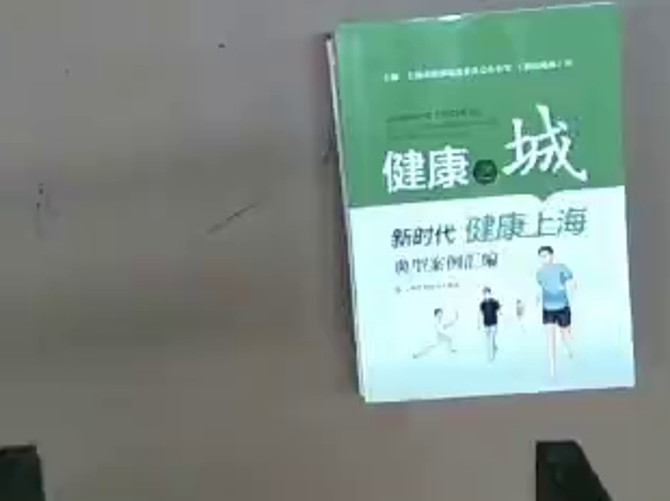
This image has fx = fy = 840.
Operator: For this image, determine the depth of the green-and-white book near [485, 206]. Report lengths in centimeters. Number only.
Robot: 51.8
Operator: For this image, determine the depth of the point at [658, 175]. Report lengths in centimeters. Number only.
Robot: 55.5
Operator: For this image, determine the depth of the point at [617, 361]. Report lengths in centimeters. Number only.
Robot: 54.0
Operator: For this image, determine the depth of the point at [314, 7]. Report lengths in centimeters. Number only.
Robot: 53.3
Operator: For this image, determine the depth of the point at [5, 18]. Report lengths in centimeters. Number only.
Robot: 53.6
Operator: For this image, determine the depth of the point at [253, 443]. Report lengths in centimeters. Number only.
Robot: 59.5
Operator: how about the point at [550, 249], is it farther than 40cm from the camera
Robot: Yes
